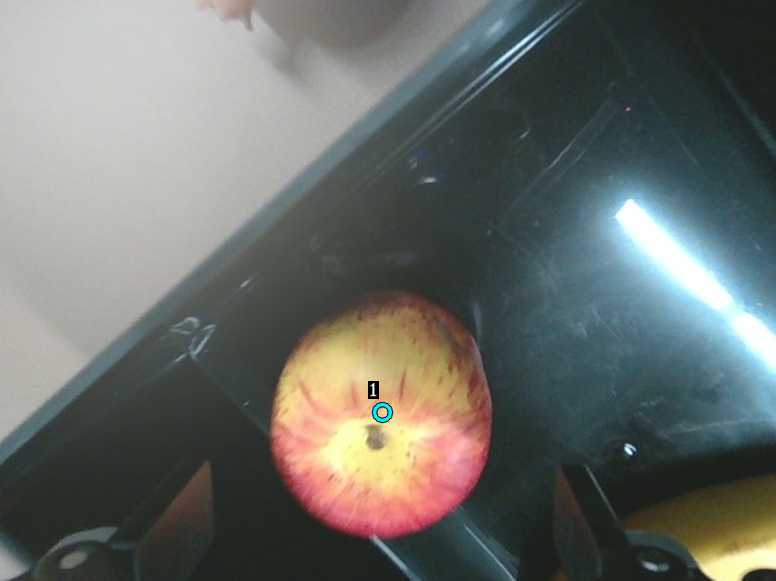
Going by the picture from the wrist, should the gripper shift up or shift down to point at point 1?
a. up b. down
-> a
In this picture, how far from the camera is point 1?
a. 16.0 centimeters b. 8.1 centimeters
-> a
